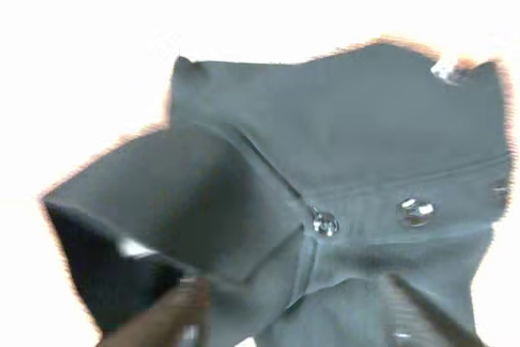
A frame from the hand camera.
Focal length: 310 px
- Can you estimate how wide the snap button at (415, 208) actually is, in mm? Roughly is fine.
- roughly 18 mm
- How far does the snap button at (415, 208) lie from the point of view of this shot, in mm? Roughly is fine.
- It's 170 mm away.
